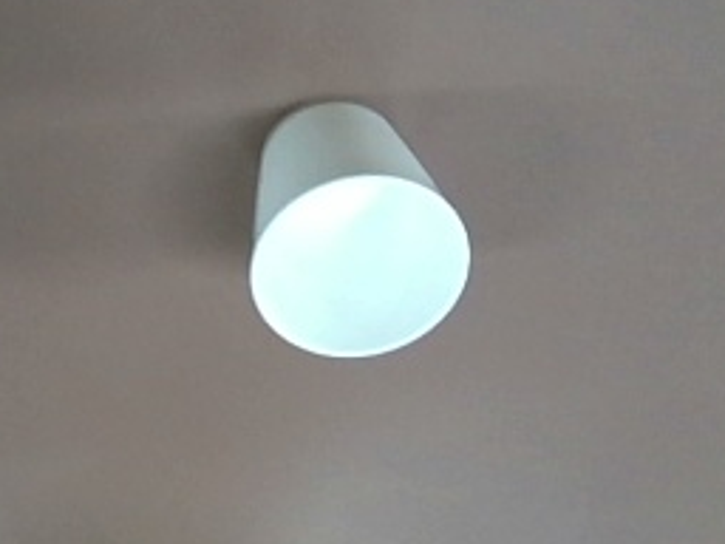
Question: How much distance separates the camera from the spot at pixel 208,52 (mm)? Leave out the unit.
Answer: 416

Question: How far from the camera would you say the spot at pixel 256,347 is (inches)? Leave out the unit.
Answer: 19.7

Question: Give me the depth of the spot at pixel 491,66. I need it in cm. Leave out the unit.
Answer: 43.9

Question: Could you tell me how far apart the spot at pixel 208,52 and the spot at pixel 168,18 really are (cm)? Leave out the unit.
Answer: 2.1

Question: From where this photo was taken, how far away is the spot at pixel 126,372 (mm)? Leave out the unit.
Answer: 497

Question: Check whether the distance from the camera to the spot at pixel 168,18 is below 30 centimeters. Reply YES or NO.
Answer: NO

